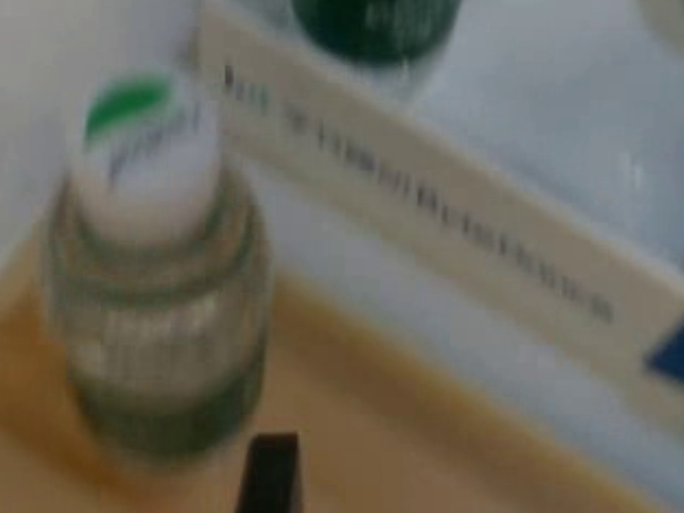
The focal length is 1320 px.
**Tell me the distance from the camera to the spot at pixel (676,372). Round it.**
Roughly 43cm.

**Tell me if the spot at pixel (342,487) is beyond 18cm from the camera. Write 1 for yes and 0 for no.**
1

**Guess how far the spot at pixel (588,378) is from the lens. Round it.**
Roughly 45cm.

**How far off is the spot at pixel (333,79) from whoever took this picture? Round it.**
Roughly 40cm.

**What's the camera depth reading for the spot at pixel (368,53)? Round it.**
Roughly 44cm.

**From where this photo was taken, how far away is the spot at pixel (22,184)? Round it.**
Roughly 46cm.

